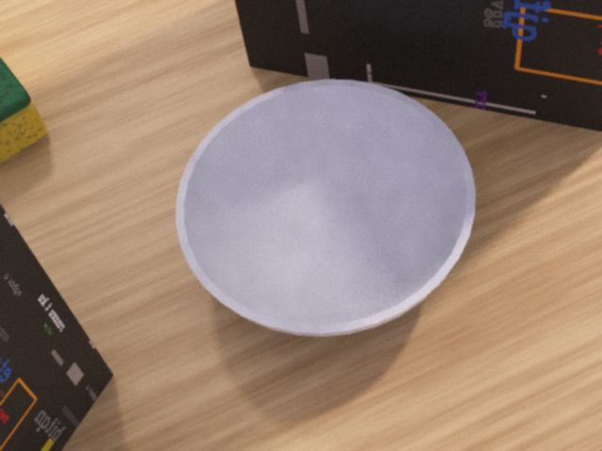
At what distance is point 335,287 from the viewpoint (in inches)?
15.05

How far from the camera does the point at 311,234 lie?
15.56 inches

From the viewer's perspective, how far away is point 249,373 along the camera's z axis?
37.3cm

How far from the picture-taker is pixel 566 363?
0.362 metres

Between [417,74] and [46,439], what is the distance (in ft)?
0.646

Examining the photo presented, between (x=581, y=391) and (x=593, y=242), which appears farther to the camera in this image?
(x=593, y=242)

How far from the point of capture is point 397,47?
1.327 ft

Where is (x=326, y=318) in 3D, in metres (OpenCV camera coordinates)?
(0.009, 0.033, 0.369)

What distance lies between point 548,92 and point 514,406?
12.3cm

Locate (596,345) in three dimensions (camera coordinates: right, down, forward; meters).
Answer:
(0.103, 0.042, 0.364)

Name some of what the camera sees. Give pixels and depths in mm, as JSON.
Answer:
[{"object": "bowl", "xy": [325, 207], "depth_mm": 401}]

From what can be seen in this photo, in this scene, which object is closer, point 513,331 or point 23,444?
point 23,444

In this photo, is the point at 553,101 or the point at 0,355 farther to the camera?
the point at 553,101

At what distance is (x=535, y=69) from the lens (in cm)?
39.0

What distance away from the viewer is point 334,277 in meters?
0.385

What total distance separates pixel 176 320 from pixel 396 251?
0.281 ft

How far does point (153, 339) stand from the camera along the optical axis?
0.384 metres

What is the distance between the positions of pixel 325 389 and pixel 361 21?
14.0 centimetres
